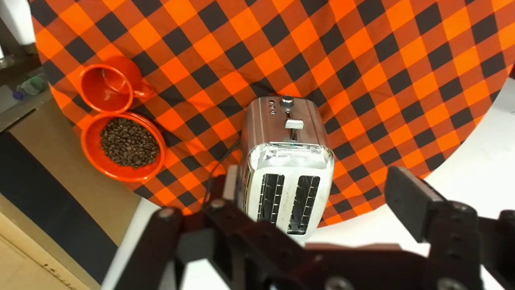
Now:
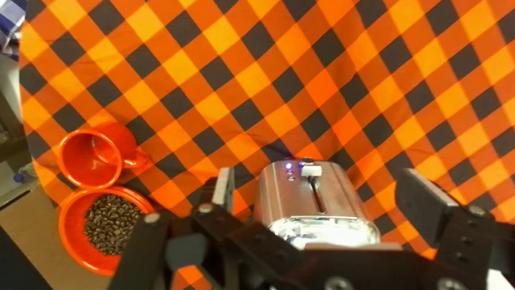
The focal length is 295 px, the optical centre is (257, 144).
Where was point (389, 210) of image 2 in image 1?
[351, 139]
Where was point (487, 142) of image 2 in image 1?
[436, 89]
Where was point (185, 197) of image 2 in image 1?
[184, 123]
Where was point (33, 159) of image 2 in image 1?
[50, 85]
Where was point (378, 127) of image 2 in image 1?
[349, 72]
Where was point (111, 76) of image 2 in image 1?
[117, 13]
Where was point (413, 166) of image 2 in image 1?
[374, 105]
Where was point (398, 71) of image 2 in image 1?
[371, 24]
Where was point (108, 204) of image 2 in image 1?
[120, 126]
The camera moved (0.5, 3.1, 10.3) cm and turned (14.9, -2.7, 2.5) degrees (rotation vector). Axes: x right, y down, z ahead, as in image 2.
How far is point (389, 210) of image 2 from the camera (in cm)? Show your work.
Same point in image 1: (351, 139)
Lens distortion: small
With the camera's turn undone = (351, 139) rotated by (-14.9, 2.7, -2.5) degrees = (371, 213)
Disparity in x = 371 - 389 = -18 px
Pixels from centre = 371 - 257 = 114 px
Depth = (focal length * move right - pixels from centre * move ahead) / disparity = (295 * 0.5 - 114 * 10.3) / (-18) = (147.5 - 1174.2) / (-18) = -1026.7 / (-18) = 57.0 cm
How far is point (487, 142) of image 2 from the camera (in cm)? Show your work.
Same point in image 1: (436, 89)
Lens distortion: small
With the camera's turn undone = (436, 89) rotated by (-14.9, 2.7, -2.5) degrees = (451, 158)
Disparity in x = 451 - 487 = -36 px
Pixels from centre = 451 - 257 = 194 px
Depth = (focal length * move right - pixels from centre * move ahead) / disparity = (295 * 0.5 - 194 * 10.3) / (-36) = (147.5 - 1998.2) / (-36) = -1850.7 / (-36) = 51.4 cm
